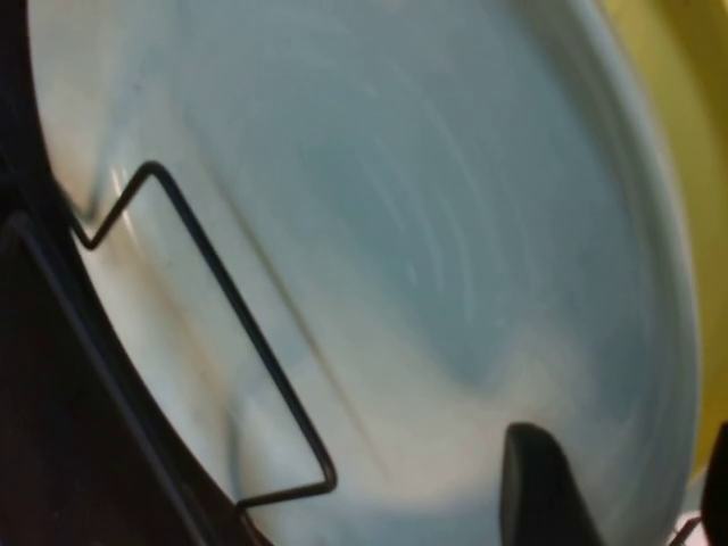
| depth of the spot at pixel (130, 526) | 24.6 cm. |
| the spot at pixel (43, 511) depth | 23.4 cm. |
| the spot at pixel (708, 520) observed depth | 11.7 cm. |
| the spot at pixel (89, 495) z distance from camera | 24.2 cm. |
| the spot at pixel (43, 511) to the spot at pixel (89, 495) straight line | 1.5 cm. |
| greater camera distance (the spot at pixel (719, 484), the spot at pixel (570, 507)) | The spot at pixel (719, 484). |
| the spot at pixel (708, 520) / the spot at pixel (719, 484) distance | 0.7 cm. |
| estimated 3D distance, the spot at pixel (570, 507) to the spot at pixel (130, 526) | 20.1 cm. |
